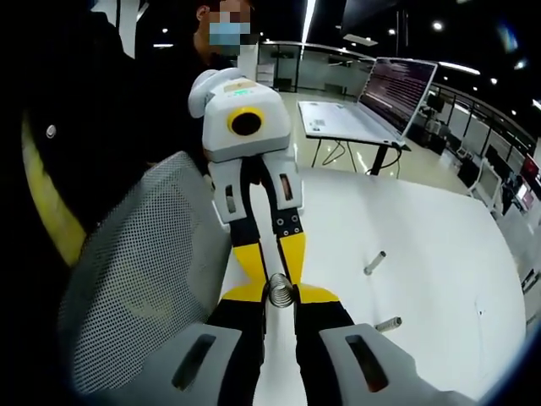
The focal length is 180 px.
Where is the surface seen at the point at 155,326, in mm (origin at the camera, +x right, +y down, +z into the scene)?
(-143, 141, 137)

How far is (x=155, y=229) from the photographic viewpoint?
0.183 meters

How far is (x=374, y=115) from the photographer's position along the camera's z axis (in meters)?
0.462

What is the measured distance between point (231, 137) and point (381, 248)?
331 mm

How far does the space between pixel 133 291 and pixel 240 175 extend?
17.5 cm

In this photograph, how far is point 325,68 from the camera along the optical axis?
4.340 meters

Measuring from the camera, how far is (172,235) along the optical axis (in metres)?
0.206

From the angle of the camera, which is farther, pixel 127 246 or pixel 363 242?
pixel 363 242

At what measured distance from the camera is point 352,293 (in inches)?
9.56

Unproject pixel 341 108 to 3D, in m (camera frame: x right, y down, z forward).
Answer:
(0.223, -0.344, 0.533)

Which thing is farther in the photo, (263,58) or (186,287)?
(263,58)

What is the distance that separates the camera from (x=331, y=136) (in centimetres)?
36.8

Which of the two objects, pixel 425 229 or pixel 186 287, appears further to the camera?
pixel 425 229

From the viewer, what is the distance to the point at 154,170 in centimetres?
18.8

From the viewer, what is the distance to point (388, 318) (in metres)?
0.205

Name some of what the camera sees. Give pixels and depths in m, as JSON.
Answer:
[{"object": "spring", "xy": [279, 290], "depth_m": 0.108}]

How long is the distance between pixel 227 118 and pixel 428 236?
0.484 meters

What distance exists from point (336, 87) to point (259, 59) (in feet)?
9.250
